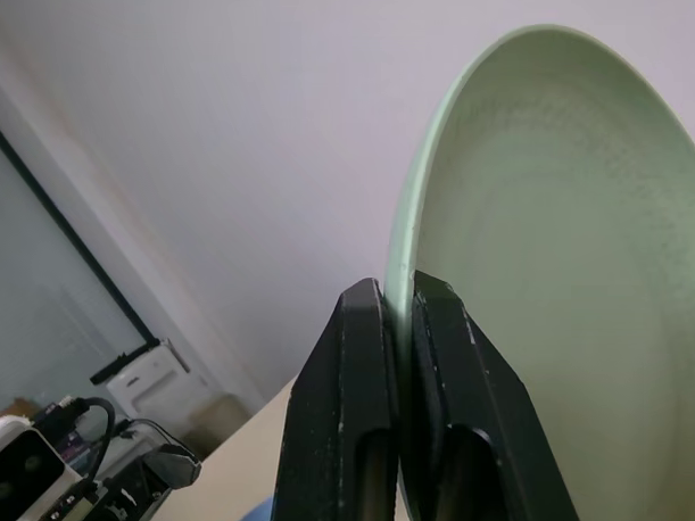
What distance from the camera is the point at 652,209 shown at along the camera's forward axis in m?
0.18

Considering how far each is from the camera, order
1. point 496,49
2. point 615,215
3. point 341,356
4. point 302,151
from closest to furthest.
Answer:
point 341,356 → point 496,49 → point 615,215 → point 302,151

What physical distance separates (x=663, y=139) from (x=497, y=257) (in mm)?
108

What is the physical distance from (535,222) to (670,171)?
88 millimetres

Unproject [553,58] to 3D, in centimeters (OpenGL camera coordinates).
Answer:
(6.5, 6.4, -14.1)

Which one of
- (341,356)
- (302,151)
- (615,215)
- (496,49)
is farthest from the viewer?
(302,151)

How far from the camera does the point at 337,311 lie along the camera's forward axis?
0.08 m

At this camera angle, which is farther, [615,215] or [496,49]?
[615,215]

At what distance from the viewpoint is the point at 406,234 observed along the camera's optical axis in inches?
3.27

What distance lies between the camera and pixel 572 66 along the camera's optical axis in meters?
0.15

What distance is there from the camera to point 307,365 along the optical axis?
0.07 metres

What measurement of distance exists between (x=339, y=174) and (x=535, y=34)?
2.398ft

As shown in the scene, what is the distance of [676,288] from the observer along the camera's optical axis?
7.23 inches

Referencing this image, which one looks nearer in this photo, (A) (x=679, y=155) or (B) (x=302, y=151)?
(A) (x=679, y=155)

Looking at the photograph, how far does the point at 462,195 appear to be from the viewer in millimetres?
127

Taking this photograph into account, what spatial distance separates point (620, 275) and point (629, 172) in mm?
43

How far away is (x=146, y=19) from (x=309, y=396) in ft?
3.72

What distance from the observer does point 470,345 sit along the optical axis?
0.07 meters

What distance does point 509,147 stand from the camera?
14.0 cm

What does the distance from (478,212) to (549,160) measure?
1.69 inches

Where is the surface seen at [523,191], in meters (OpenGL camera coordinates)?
(0.057, 0.022, -0.144)

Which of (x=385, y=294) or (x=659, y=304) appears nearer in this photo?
(x=385, y=294)

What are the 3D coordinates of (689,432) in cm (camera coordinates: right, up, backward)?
(12.6, -6.4, -16.2)
